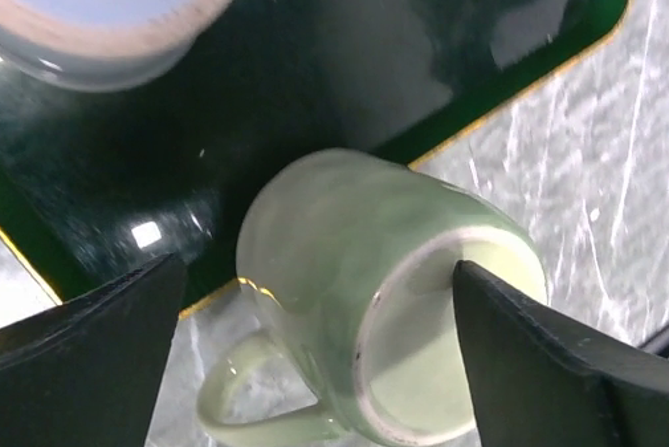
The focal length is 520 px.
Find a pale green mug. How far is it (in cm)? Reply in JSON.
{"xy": [354, 240], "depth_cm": 14.3}
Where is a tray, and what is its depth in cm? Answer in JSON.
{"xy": [386, 59], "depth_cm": 24.3}
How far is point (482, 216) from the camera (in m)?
0.145
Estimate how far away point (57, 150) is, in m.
0.193
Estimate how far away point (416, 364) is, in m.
0.144
